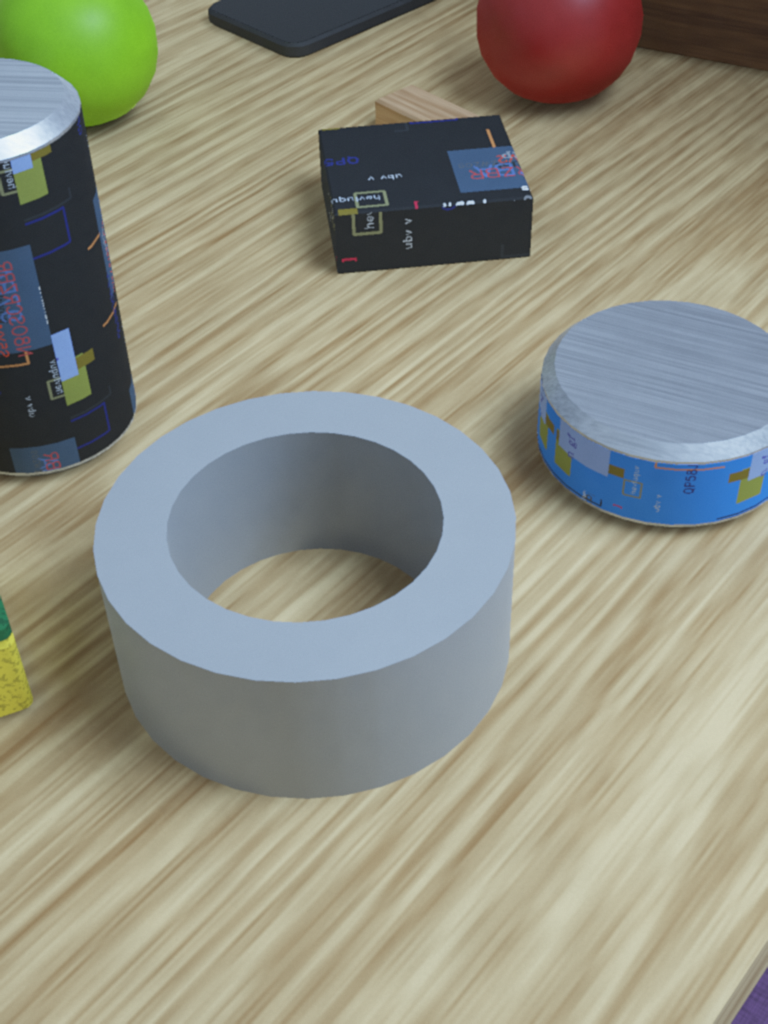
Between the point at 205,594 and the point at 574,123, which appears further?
the point at 574,123

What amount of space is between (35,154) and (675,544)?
0.226 meters

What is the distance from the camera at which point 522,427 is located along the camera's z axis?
0.476 meters

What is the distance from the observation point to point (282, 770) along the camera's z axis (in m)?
0.356

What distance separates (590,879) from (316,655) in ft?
0.294

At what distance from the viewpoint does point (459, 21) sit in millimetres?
728

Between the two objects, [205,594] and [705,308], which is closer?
[205,594]

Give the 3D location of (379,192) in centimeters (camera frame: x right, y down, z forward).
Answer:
(-0.2, -12.7, 54.2)

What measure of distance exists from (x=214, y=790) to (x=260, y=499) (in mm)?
92

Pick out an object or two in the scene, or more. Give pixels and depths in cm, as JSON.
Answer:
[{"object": "box", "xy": [424, 194], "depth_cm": 54.0}]

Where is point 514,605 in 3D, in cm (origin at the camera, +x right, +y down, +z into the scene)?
(4.0, 2.8, 41.4)

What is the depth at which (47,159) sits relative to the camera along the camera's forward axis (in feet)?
1.290

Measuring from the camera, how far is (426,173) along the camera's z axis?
0.553 meters

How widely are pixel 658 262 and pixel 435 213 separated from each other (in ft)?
0.306

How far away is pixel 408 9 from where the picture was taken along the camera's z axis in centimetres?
73.5

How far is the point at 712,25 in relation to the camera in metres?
0.669

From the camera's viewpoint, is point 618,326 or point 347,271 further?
point 347,271

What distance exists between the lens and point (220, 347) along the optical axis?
516 mm
